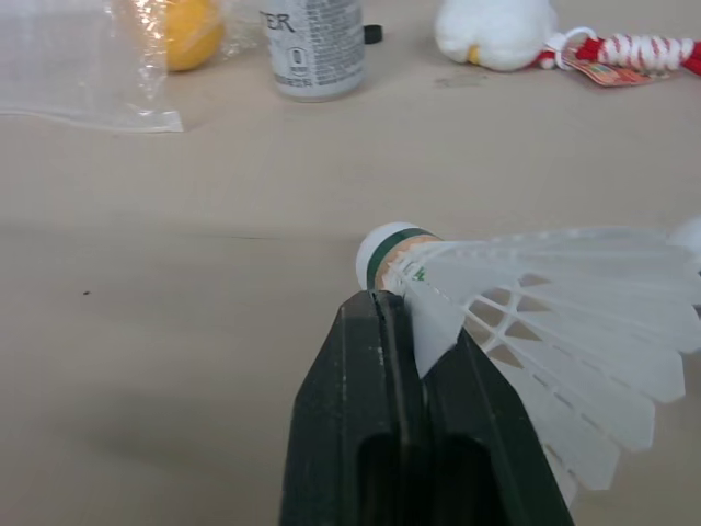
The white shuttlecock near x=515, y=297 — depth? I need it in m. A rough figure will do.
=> It's about 0.11 m away.
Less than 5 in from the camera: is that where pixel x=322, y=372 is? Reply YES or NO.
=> YES
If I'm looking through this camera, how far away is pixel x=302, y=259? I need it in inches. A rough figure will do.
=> Its depth is about 6 in.
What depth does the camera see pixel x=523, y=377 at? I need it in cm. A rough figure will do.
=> Somewhere near 11 cm.
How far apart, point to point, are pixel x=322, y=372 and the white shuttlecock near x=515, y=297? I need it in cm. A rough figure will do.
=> The distance is about 6 cm.
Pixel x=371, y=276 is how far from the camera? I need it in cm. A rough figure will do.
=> Looks like 12 cm.
